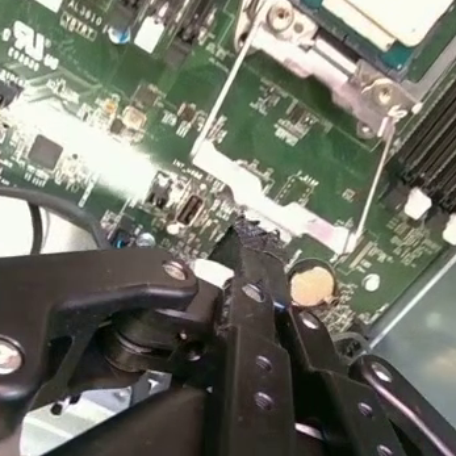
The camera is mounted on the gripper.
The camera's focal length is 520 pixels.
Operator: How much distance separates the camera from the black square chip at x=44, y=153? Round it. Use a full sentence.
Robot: The range from the camera to the black square chip at x=44, y=153 is 20 centimetres.
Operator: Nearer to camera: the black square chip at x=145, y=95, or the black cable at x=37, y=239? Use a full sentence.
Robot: Depth-wise, of the black square chip at x=145, y=95 and the black cable at x=37, y=239, the nearer is the black square chip.
